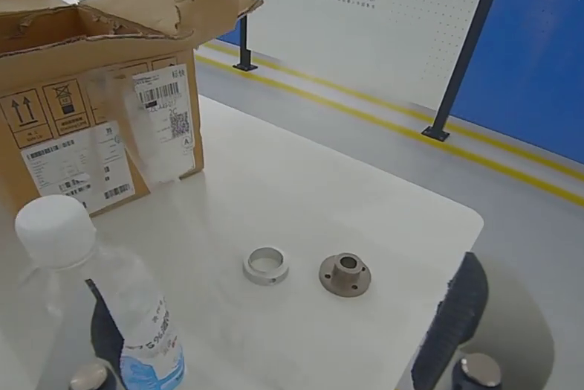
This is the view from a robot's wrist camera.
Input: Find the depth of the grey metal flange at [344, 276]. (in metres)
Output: 0.362 m or so.
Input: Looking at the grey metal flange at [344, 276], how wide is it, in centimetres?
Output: Just about 5.4 cm.
